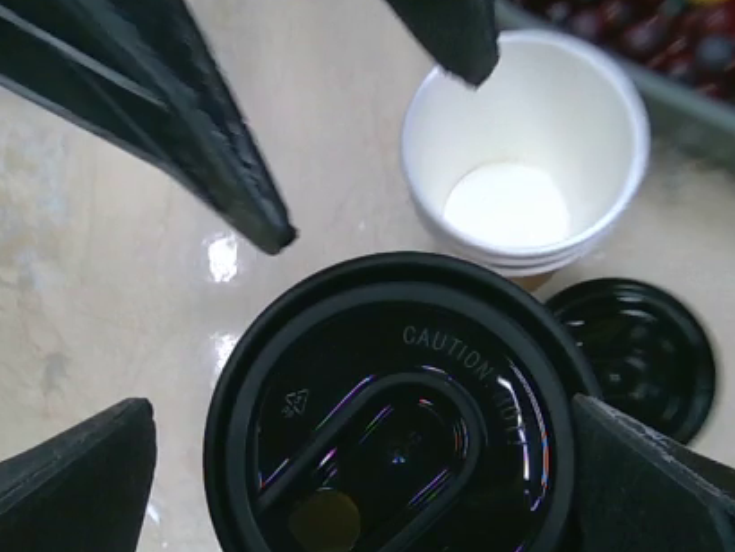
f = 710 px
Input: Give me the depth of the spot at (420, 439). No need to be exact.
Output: 14 cm
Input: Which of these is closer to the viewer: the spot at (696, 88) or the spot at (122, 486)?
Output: the spot at (122, 486)
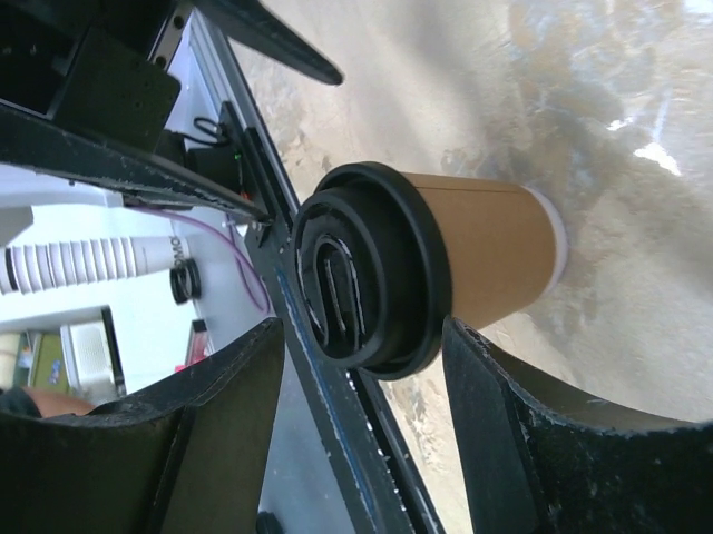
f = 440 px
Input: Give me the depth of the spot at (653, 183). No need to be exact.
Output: 17 cm
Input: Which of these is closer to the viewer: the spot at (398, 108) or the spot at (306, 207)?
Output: the spot at (306, 207)
